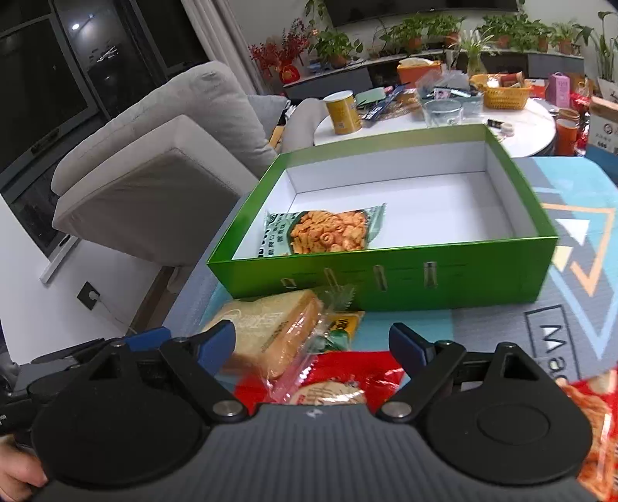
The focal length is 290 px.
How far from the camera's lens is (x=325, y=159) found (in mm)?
363

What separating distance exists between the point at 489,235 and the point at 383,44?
2264 mm

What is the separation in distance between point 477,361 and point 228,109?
522 millimetres

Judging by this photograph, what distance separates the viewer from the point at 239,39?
1730 millimetres

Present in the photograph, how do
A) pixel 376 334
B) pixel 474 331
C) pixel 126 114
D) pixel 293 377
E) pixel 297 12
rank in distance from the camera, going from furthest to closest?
pixel 297 12 > pixel 126 114 > pixel 376 334 > pixel 474 331 > pixel 293 377

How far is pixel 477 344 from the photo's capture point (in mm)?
179

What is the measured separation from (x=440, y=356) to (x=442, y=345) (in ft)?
0.035

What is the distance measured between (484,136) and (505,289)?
0.675ft

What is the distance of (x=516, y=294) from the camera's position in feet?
0.587

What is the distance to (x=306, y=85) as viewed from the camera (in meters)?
1.951

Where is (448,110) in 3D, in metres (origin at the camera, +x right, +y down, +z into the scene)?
(0.284, -0.306, 0.494)

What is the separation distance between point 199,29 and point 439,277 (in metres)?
2.317

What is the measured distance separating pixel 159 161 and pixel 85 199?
24.3 centimetres

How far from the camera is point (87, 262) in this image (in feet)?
2.874

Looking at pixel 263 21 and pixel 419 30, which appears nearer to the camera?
pixel 419 30

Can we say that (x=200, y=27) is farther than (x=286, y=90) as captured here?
No

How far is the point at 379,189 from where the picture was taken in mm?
356

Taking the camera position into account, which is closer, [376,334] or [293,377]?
[293,377]

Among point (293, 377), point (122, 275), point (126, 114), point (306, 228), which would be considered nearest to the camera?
point (293, 377)

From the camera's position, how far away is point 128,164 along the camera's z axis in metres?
0.392

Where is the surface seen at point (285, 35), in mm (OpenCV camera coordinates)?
(-217, -1761, 1777)

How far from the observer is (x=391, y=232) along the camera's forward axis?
0.959 feet

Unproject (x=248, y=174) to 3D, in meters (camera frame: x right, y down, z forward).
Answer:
(-0.128, -0.166, 0.554)
